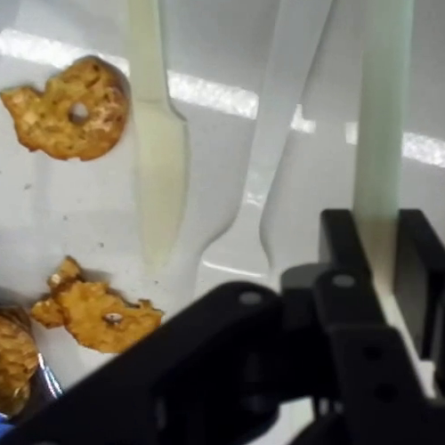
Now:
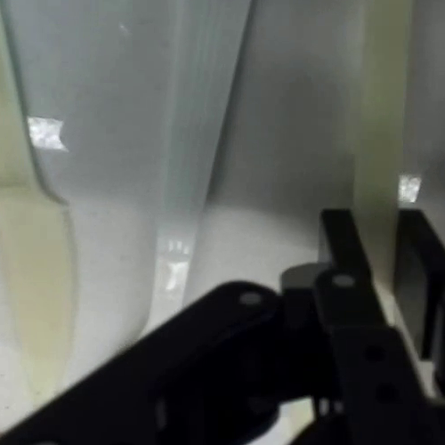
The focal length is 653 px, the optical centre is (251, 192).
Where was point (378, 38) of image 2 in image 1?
[437, 12]
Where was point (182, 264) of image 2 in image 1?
[266, 182]
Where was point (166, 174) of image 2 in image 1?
[262, 105]
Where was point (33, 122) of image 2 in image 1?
[170, 55]
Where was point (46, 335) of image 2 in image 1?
[161, 219]
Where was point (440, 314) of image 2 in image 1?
on the gripper
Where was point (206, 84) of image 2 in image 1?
[299, 38]
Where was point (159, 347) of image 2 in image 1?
on the gripper
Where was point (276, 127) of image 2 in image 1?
[350, 76]
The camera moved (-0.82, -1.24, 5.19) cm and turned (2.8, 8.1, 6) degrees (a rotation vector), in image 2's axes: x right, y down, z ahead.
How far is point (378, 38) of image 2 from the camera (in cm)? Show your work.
Same point in image 1: (437, 12)
Lens distortion: small
Corrected for the turn = (437, 12) rotated by (-2.8, -8.1, -6) degrees = (322, 37)
Shift in x = 322 - 378 = -56 px
Pixels from centre = 322 - 251 = 71 px
Depth = (focal length * move right - pixels from centre * move ahead) / shift = (653 * (-0.82) - 71 * 5.19) / (-56) = (-535.46 - 368.49) / (-56) = -903.95 / (-56) = 16.1 cm
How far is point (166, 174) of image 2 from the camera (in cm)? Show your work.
Same point in image 1: (262, 105)
Lens distortion: small
Corrected for the turn = (262, 105) rotated by (-2.8, -8.1, -6) degrees = (162, 141)
Shift in y = 141 - 174 = -33 px
Pixels from centre = 141 - 192 = -51 px
Depth = (focal length * move down - pixels from centre * move ahead) / shift = (653 * (-1.24) - (-51) * 5.19) / (-33) = (-809.72 - (-264.69)) / (-33) = -545.03 / (-33) = 16.5 cm
